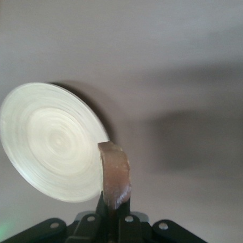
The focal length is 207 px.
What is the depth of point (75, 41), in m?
0.411
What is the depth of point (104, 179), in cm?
13.3
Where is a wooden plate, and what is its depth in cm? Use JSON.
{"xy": [51, 141], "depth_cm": 51.5}
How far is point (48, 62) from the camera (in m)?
0.447
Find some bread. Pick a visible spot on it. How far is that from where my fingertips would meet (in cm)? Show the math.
Where the fingertips would meet: at (116, 203), depth ~ 16.4 cm
Bread: at (114, 181), depth ~ 13.1 cm
Ahead = object depth - fingertip depth = 13.1 - 16.4 = -3.3 cm
Right of the fingertips ~ 0.1 cm
Down from the fingertips ~ -2.6 cm
Straight-line distance = sqrt(ahead**2 + right**2 + down**2) = sqrt((-3.3)**2 + 0.1**2 + (-2.6)**2) = 4.2 cm
